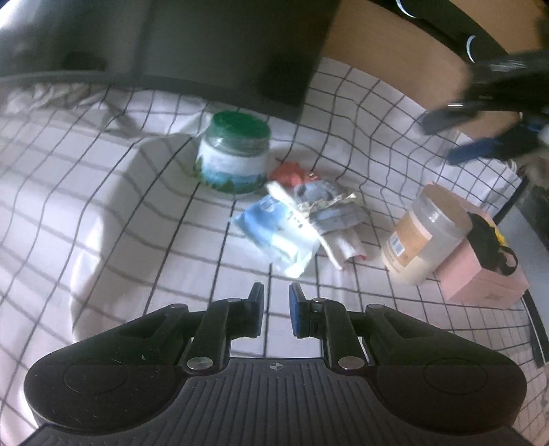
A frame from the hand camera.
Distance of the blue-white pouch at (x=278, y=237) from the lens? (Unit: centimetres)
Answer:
Roughly 24.7 centimetres from the viewpoint.
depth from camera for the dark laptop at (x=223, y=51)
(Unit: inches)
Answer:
Maybe 9.2 inches.
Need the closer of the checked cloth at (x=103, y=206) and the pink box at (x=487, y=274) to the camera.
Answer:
The checked cloth is nearer.
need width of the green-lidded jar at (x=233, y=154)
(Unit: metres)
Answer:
About 0.078 metres.
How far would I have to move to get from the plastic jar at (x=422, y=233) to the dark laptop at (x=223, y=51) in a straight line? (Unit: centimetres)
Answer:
roughly 29.3 centimetres
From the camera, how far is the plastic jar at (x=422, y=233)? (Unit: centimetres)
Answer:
It's 23.6 centimetres away.
